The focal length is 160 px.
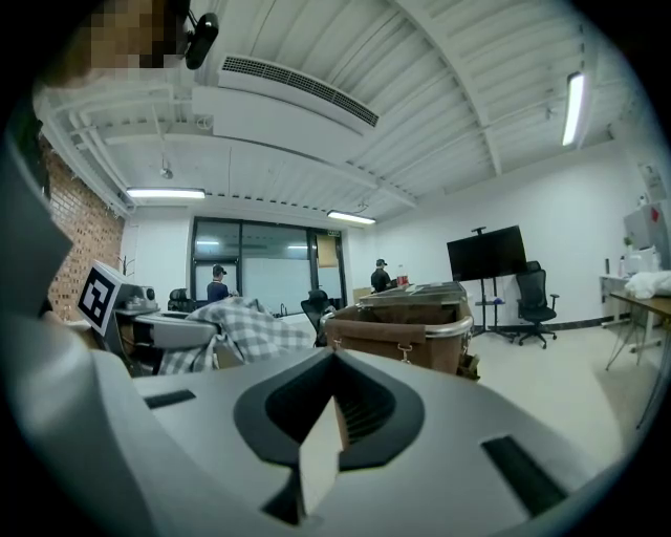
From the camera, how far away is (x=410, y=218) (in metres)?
3.363

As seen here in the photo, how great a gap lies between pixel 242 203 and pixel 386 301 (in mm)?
3128

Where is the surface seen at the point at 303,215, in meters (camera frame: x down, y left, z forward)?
(-1.121, 0.719, 3.323)

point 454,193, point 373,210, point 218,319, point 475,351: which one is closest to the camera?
point 218,319

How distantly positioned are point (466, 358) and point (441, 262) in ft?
9.746

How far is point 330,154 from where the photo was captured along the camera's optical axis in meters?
1.570

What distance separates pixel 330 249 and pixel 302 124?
9.900 ft

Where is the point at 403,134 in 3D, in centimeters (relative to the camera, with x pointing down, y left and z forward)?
(-166.8, -84.0, 156.9)

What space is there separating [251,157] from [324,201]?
5.707 feet

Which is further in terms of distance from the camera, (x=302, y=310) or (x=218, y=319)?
(x=302, y=310)

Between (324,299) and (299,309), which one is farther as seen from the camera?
(299,309)

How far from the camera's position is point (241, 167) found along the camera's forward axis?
1850 millimetres

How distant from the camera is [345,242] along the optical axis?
4.048 m

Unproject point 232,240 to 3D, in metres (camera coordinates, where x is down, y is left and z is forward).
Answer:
(-0.532, 2.115, 2.858)

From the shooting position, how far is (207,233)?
2605 millimetres

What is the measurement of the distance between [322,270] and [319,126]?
3002 millimetres

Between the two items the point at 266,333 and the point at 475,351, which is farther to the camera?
the point at 475,351

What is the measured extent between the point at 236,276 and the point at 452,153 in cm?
430.7

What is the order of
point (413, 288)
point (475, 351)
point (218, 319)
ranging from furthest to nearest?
1. point (475, 351)
2. point (413, 288)
3. point (218, 319)

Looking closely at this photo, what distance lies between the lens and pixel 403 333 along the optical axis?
29.7cm

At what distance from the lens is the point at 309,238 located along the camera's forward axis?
12.352 feet

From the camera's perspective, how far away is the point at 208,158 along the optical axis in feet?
4.934

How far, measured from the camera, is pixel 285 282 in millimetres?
3325
